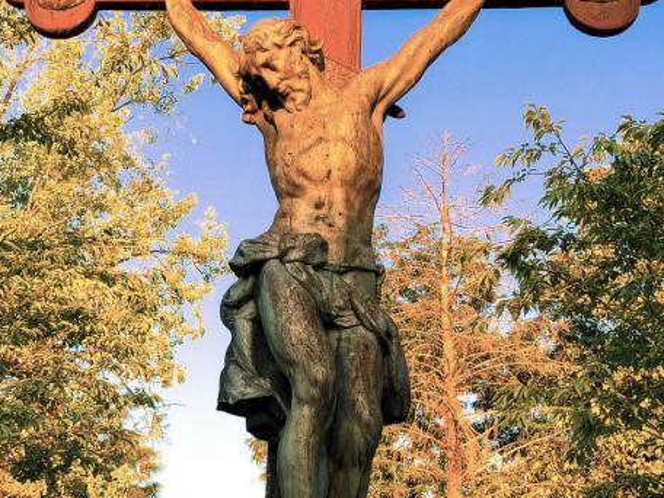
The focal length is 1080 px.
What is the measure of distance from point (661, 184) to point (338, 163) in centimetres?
730

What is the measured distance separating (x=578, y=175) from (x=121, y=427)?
10254mm

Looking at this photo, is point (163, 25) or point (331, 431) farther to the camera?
point (163, 25)

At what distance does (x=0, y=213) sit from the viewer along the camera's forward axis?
17.0 metres

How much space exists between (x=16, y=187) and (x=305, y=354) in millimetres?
15183

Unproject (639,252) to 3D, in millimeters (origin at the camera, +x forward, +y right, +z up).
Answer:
(10325, 2880, -34)

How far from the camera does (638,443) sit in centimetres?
1306

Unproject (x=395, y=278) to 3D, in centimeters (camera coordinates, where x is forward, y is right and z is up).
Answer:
(1949, 113, -53)

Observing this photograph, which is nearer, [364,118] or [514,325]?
[364,118]

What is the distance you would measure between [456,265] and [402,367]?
1579 cm

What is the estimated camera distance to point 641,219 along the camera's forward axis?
10.3 meters

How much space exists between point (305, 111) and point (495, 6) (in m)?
1.10

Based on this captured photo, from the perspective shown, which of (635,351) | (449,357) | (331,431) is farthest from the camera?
(449,357)

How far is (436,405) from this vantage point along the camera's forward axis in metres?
18.8

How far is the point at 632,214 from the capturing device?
1037cm

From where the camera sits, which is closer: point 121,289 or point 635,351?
point 635,351

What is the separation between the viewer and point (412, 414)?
18.8 meters

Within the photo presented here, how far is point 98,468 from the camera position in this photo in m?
15.3

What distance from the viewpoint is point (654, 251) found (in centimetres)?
986

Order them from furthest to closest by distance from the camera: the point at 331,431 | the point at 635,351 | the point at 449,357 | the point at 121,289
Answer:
the point at 449,357, the point at 121,289, the point at 635,351, the point at 331,431

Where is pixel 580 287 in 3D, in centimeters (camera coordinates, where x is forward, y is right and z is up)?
(1134, 256, -40)

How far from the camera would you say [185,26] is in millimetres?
4080

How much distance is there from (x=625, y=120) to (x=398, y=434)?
9.67 meters
